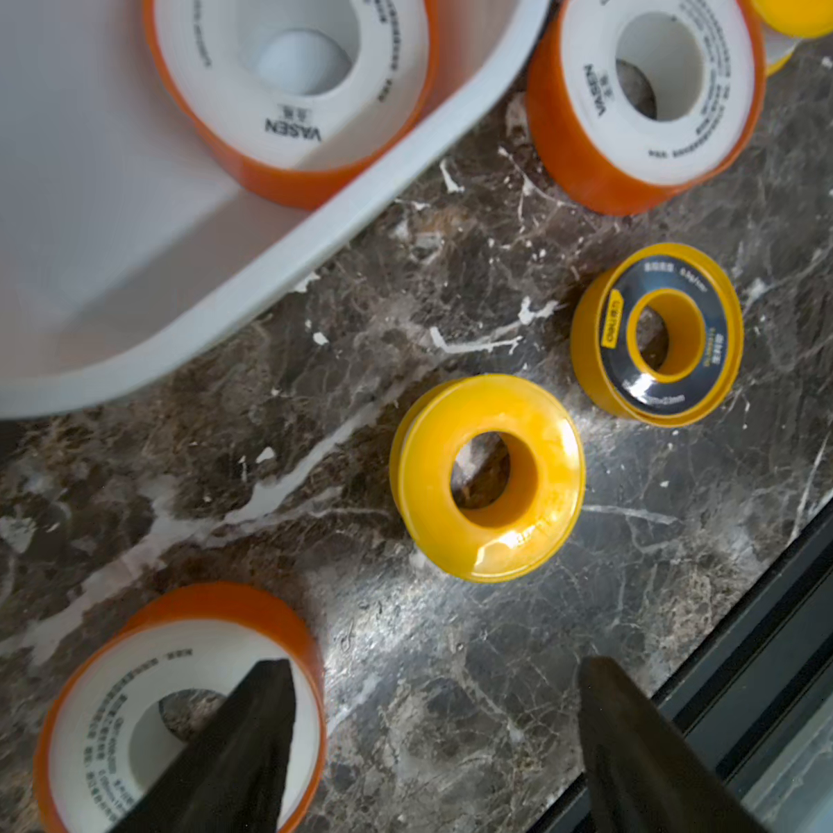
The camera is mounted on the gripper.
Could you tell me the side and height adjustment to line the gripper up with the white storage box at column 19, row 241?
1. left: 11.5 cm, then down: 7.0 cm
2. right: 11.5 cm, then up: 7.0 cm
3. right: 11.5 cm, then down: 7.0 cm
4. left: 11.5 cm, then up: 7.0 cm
4. left: 11.5 cm, then up: 7.0 cm
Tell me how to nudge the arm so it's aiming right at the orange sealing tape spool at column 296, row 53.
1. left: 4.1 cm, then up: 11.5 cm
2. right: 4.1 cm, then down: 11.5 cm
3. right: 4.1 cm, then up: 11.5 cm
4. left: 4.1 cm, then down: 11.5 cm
1. left: 4.1 cm, then up: 11.5 cm
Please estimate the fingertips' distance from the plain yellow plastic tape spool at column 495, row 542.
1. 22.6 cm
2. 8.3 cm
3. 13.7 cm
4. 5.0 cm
4. 5.0 cm
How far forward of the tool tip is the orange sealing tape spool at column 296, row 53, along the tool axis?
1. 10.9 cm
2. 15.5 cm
1. 10.9 cm
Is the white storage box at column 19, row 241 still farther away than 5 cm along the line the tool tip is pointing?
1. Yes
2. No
1. Yes
